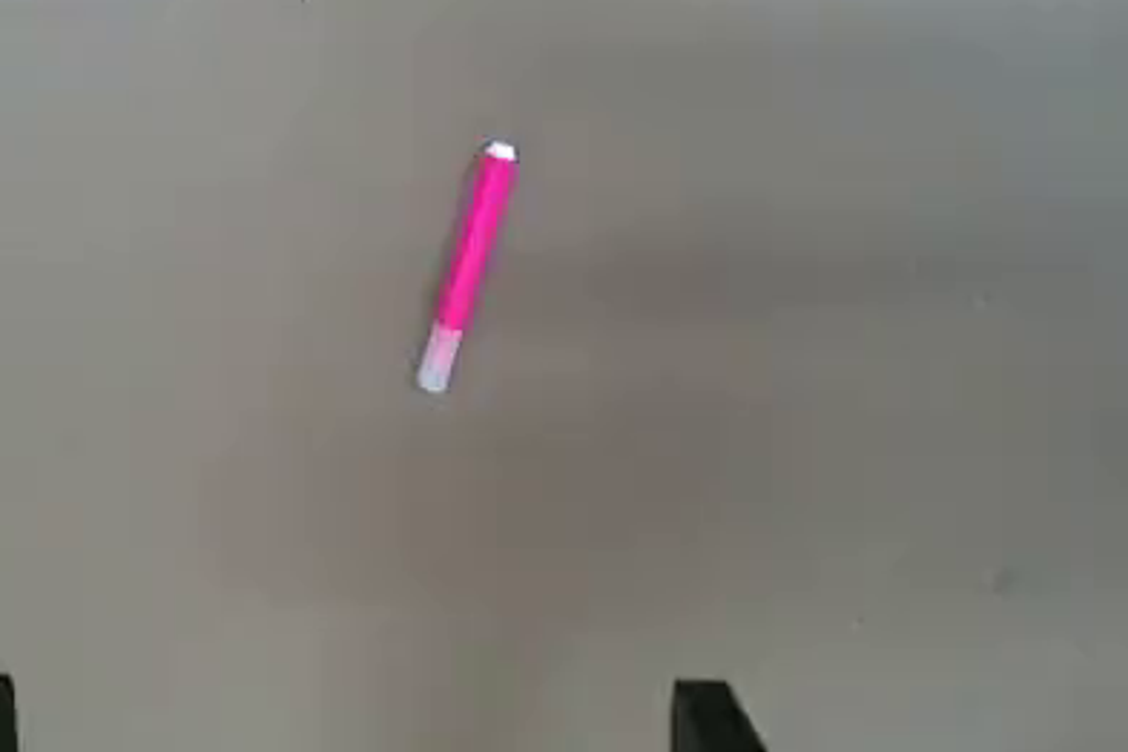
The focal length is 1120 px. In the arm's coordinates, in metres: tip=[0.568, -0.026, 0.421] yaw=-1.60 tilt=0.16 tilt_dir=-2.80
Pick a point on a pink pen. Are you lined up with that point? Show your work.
Pink pen: pixel (466, 268)
Going straight down, the gripper lands at: (356, 206)
Error right in the picture ≈ 0.055 m
Error up in the picture ≈ -0.031 m
Picture right, in the arm's axes = (cos(yaw), sin(yaw)) = (cos(-1.60), sin(-1.60)) = (-0.029, -1.000)
Picture up, in the arm's axes = (-sin(yaw), cos(yaw)) = (1.000, -0.029)
Move = error right × picture right + error up × picture up = 0.055 × (-0.029, -1.000) + (-0.031) × (1.000, -0.029) = (-0.033, -0.054) m
New position = tip + move = (0.568, -0.026) + (-0.033, -0.054) = (0.535, -0.080) m
Distance to move = √((-0.033)² + (-0.054)²) = 0.063 m
Lined up (within 0.02 m)? 0.063 ≥ 0.02, so no
